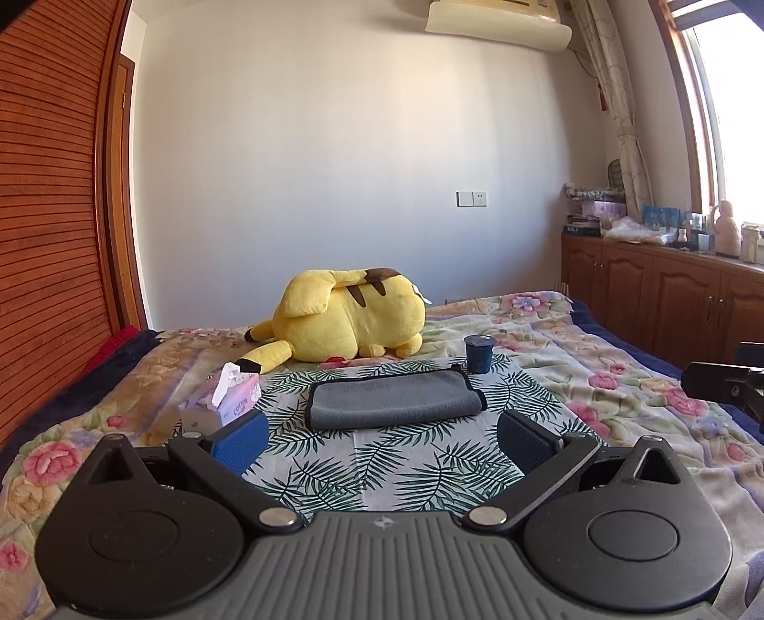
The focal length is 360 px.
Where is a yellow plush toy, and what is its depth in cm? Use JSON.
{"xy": [349, 320], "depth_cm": 84.6}
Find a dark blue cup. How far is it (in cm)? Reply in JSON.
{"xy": [479, 353], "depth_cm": 68.4}
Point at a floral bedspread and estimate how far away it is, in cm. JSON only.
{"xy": [621, 363], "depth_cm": 71.0}
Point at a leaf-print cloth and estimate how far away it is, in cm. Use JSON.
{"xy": [382, 472], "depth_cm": 42.5}
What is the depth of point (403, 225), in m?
1.777
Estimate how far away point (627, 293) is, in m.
1.363
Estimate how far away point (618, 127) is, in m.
1.381
